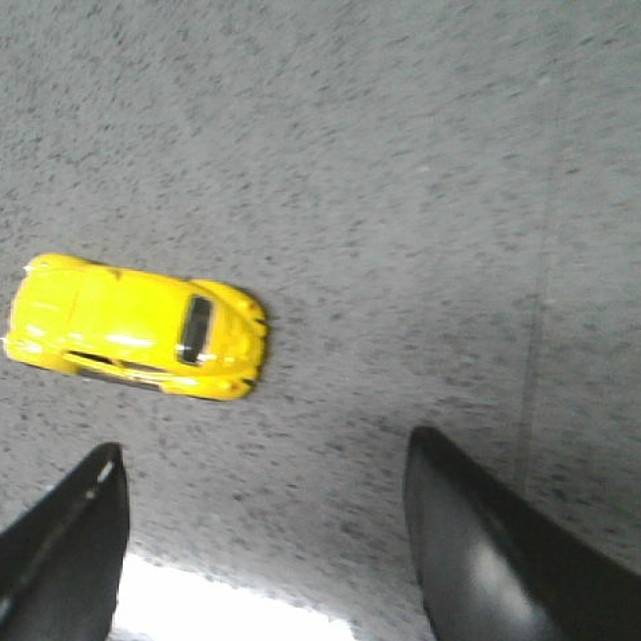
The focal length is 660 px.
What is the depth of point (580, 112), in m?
0.278
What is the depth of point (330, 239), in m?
0.279
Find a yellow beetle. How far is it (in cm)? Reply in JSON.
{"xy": [91, 319], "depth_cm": 24.9}
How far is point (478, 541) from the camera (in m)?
0.082
